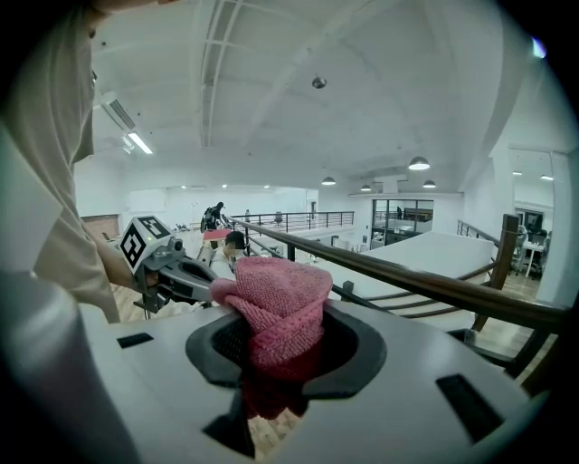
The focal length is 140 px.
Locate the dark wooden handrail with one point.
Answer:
(434, 285)

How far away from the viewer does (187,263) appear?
0.215 meters

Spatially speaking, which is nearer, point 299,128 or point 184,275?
point 184,275

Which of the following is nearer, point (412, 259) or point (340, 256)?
point (340, 256)

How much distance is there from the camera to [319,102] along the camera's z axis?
2.381 m

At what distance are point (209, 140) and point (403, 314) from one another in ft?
18.882

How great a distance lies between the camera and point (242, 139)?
3.610 metres

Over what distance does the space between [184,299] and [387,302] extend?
99.64 inches

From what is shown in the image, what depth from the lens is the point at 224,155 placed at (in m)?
3.982

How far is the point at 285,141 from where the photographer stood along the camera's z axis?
3.948 m

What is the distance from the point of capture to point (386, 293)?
5.702 ft

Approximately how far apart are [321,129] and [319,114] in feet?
1.895

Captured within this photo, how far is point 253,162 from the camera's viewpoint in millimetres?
4506

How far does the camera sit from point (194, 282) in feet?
0.574

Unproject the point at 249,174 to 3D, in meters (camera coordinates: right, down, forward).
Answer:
(-1.351, -1.974, 4.726)

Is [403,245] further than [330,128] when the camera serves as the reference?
No

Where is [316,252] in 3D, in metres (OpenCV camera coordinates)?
(0.173, 0.137, 0.787)

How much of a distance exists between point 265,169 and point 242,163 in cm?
85.0

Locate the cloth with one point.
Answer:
(276, 304)
